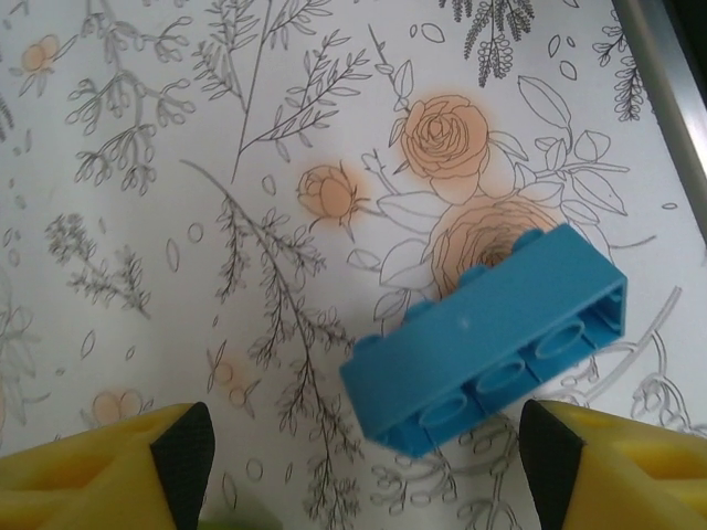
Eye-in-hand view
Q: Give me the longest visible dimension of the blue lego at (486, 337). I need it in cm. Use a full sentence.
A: The object referred to as the blue lego at (486, 337) is roughly 6.3 cm long.
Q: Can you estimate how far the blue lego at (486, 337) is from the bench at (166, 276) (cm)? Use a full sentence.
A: In the real scene, the bench at (166, 276) and the blue lego at (486, 337) are separated by 10.9 cm, point to point.
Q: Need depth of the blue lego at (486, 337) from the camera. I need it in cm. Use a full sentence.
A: The image puts the blue lego at (486, 337) at a depth of 9.1 cm.
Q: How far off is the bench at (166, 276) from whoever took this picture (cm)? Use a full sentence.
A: The estimated depth of the bench at (166, 276) from the camera is 14.7 cm.
